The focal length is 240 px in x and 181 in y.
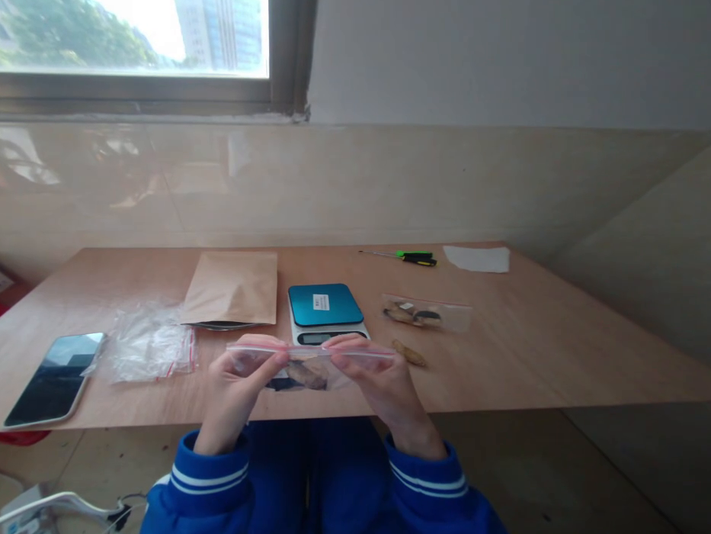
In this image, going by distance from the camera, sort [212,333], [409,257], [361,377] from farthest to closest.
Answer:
[409,257], [212,333], [361,377]

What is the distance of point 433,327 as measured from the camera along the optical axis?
0.519 metres

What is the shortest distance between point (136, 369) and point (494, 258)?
0.866 meters

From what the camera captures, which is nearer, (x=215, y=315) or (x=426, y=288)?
(x=215, y=315)

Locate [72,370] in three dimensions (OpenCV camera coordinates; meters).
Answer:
(-0.418, 0.211, 0.261)

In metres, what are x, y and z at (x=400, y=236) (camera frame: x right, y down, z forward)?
(0.114, -0.112, 0.737)

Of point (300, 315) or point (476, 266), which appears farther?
point (476, 266)

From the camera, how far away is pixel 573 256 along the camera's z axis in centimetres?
95.2

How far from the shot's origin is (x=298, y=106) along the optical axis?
0.441m

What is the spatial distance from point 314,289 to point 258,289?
117 mm

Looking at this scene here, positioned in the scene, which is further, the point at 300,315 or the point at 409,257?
the point at 409,257

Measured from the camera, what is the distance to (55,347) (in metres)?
0.275

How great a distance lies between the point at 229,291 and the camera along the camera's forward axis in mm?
422

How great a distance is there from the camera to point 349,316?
46.3 cm

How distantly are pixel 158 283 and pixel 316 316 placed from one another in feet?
1.264

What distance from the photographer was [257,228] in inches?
24.55

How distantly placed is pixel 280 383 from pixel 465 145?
27.58 inches

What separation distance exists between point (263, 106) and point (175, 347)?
589 millimetres

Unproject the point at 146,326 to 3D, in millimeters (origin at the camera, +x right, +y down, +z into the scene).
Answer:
(-358, 140, 343)

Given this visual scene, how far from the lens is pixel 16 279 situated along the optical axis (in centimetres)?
44.4

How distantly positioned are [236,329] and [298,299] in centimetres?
13.8

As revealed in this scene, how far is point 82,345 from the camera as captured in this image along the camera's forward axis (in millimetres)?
290

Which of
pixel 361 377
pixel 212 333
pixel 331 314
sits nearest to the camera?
pixel 361 377
